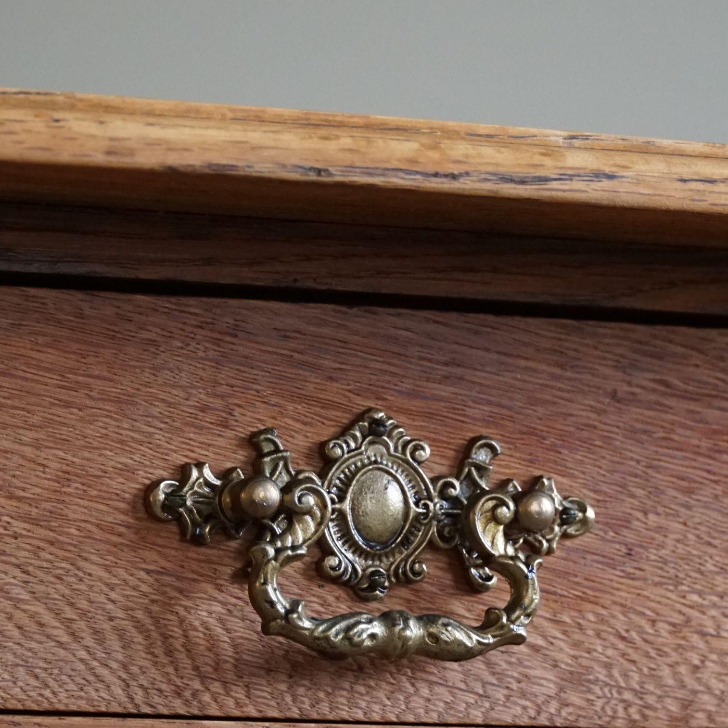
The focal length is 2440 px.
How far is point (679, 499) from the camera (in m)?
0.69
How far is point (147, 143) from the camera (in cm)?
61.2
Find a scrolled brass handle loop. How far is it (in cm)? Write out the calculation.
Location: (377, 537)
Endpoints: (147, 505), (582, 534)
Span in pixels = √((582 − 147)² + (534 − 505)²) = 436 px
Physical span ≈ 11.8 cm
Depth = focal length × physical span / span in pixels = 2440 × 11.8 / 436 = 66.0 cm
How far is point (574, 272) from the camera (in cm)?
67.9
